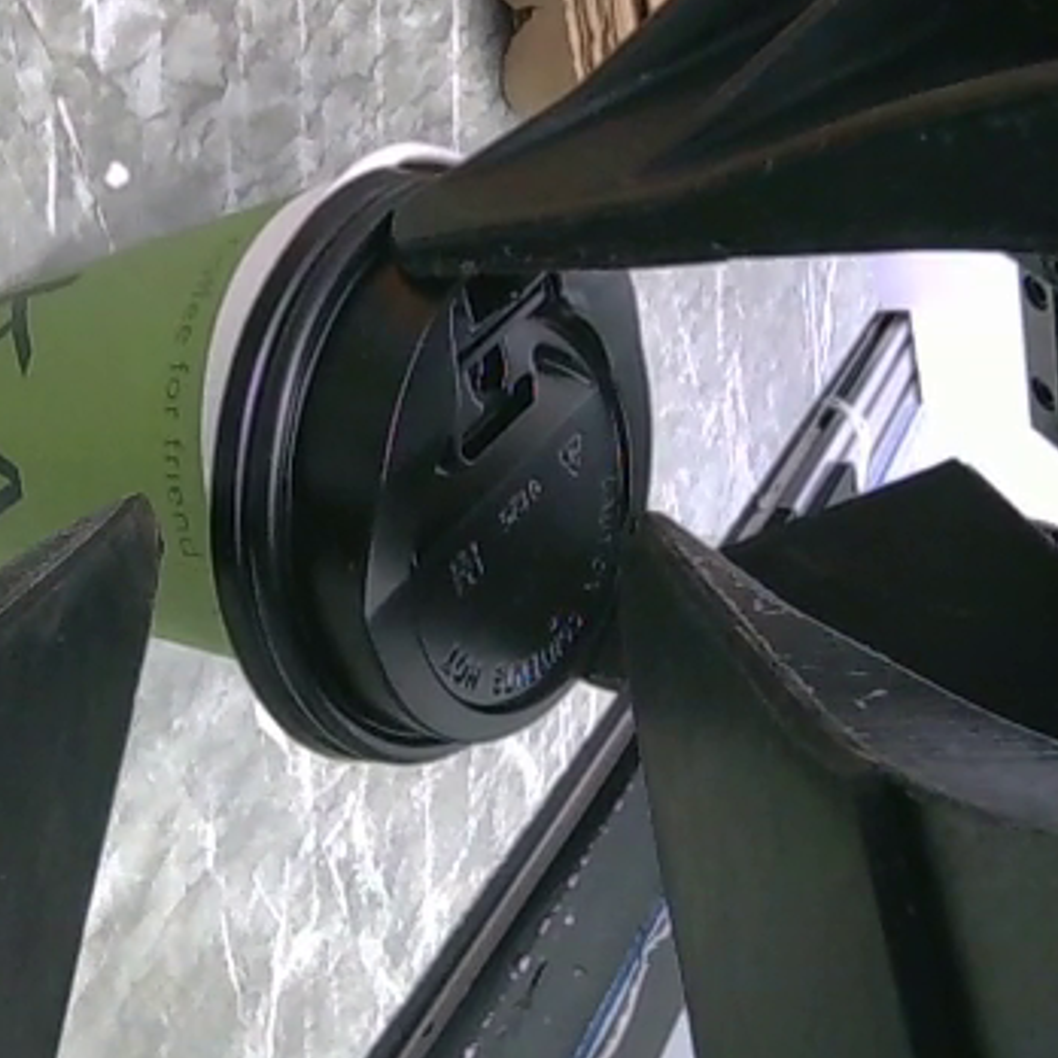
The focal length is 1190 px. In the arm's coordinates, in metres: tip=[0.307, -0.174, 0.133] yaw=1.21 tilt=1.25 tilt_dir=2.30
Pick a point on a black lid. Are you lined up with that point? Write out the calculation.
Black lid: at (430, 490)
Going straight down, the gripper lands at: (374, 531)
Gap right in the image ~ 0.010 m
Gap up in the image ~ 0.005 m
Image right, in the arm's axes = (cos(yaw), sin(yaw)) = (cos(1.21), sin(1.21)) = (0.353, 0.936)
Image up, in the arm's axes = (-sin(yaw), cos(yaw)) = (-0.936, 0.353)
Move = gap right * image right + gap up * image up = 0.010 * (0.353, 0.936) + 0.005 * (-0.936, 0.353) = (-0.001, 0.011) m
Goal = tip + move = (0.307, -0.174) + (-0.001, 0.011) = (0.306, -0.163) m
Length of the move = sqrt((-0.001)**2 + 0.011**2) = 0.011 m
Lined up (within 0.02 m)? 0.011 < 0.02, so yes
